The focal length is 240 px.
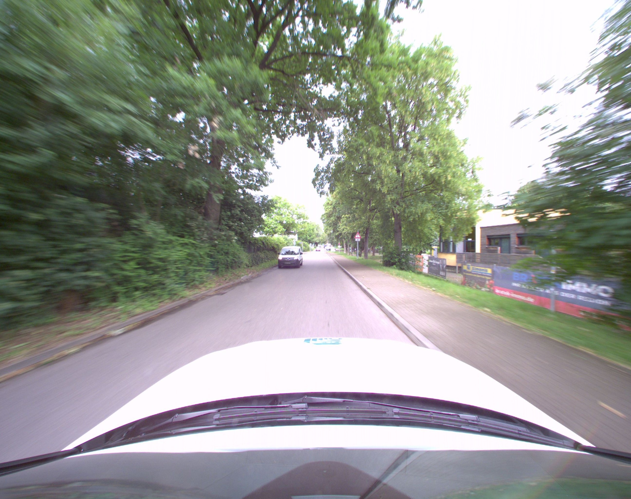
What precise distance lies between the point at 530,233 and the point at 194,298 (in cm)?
838

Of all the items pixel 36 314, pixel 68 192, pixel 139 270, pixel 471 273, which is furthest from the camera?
pixel 471 273

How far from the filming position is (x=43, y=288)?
4071 millimetres

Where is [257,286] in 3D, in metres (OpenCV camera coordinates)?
(-2.62, 1.59, 9.84)

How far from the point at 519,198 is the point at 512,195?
163 mm

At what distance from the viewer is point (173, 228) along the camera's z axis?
7.81 m

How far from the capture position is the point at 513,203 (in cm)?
453

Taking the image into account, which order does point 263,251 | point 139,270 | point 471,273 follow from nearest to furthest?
point 139,270
point 471,273
point 263,251

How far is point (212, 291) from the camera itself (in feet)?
28.3

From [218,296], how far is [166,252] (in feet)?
6.99

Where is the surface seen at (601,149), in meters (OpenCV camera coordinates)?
(3.79, -1.31, 3.18)

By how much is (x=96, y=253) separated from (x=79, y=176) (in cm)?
158

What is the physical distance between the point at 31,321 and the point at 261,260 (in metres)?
14.9

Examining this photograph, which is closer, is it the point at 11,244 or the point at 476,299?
the point at 11,244

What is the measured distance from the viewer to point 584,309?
512 centimetres

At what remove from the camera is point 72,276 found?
430 centimetres

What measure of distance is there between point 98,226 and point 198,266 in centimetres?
401

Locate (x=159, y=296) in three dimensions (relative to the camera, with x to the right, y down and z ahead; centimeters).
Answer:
(-448, 132, 658)

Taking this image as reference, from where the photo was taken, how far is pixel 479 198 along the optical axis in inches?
559

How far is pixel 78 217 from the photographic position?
14.6ft

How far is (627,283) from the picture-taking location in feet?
13.4

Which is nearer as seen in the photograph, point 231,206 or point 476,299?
point 476,299

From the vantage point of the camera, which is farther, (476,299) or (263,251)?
(263,251)
